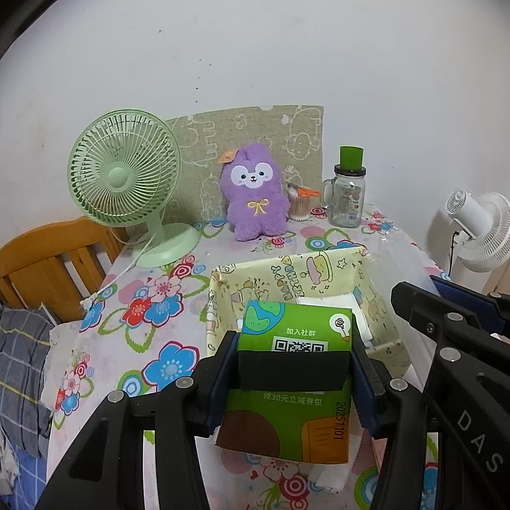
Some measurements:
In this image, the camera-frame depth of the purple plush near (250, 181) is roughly 48.1cm.
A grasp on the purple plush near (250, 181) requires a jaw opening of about 11.9cm.
